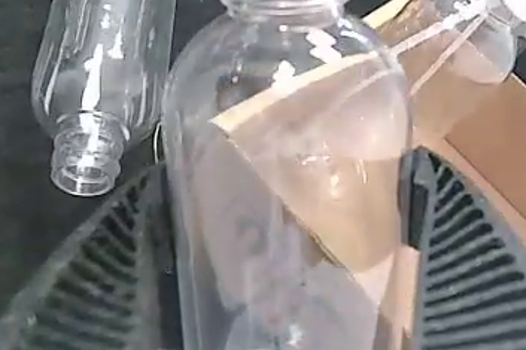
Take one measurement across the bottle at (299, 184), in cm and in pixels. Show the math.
Real span ~ 4.0 cm
Edge pixels: (170, 184), (400, 184)
Span in pixels = 400 - 170 = 230 px
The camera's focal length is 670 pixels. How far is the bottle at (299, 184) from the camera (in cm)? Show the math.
Depth = focal length * real span / span in pixels = 670 * 4.0 / 230 = 11.7 cm
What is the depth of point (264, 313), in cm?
11.3
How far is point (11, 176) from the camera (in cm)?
20.5
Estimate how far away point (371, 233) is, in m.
0.115
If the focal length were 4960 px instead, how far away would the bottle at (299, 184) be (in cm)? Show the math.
Depth = focal length * real span / span in pixels = 4960 * 4.0 / 230 = 86.3 cm
